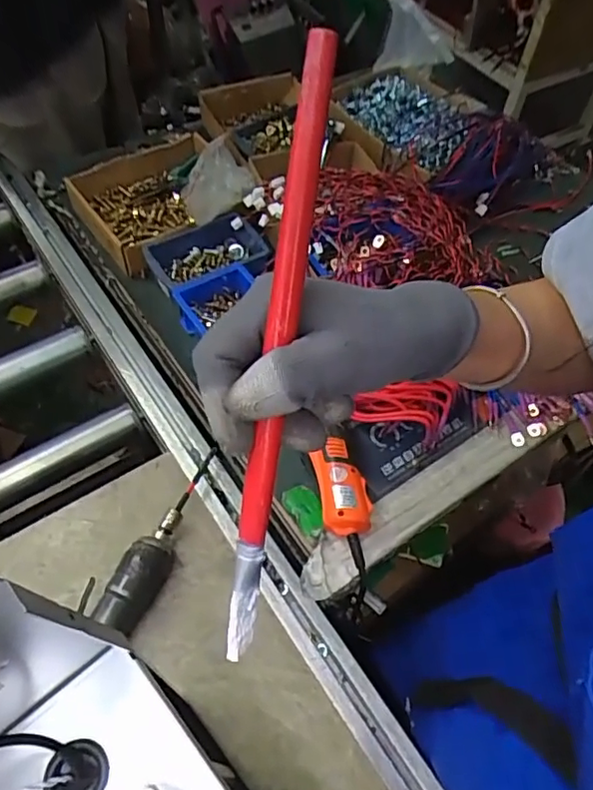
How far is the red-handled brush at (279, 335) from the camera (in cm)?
25.3
